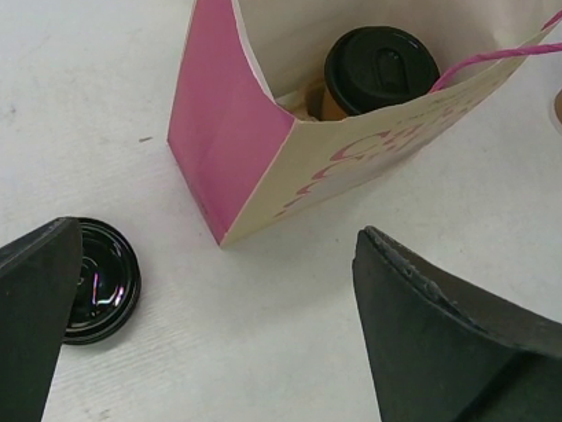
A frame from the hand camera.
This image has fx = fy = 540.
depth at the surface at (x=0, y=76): 47.8 cm
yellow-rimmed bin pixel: No yellow-rimmed bin visible
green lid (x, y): No green lid in this image
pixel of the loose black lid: (x=95, y=279)
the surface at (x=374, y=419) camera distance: 43.6 cm
